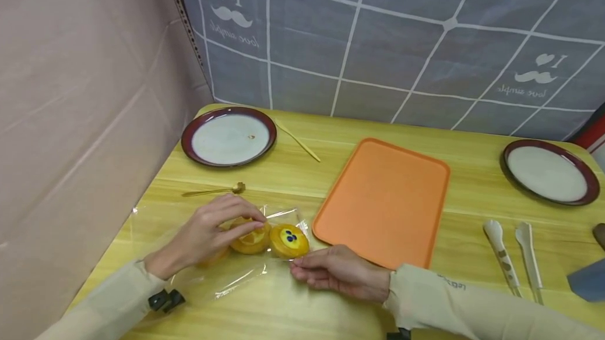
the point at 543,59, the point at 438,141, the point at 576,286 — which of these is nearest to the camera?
the point at 576,286

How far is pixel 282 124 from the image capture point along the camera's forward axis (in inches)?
26.66

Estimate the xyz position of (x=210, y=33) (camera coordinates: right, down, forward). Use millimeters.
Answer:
(-193, -324, 587)

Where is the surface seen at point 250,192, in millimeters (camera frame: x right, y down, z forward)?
(-103, 50, 567)

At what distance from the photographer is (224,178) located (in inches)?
23.15

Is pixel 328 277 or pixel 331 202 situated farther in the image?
pixel 331 202

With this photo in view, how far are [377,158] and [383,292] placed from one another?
331 mm

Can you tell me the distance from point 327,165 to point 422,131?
28.2 cm

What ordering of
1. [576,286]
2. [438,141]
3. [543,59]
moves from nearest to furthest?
[576,286], [543,59], [438,141]

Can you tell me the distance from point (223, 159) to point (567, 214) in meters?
0.735

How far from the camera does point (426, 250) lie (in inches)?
18.41

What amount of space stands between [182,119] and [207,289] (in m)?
0.480

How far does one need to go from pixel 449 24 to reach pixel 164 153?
627 mm

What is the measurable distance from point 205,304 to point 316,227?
21.3 centimetres

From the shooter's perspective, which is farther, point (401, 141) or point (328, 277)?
point (401, 141)

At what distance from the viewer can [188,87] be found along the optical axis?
788 mm

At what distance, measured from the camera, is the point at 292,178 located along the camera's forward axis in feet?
1.902

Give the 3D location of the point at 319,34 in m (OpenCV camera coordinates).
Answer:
(0.032, -0.278, 0.488)

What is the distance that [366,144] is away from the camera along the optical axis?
625 millimetres

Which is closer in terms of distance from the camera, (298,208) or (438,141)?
(298,208)

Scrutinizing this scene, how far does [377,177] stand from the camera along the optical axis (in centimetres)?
56.3

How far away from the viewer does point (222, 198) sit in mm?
402

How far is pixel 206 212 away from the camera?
0.367m
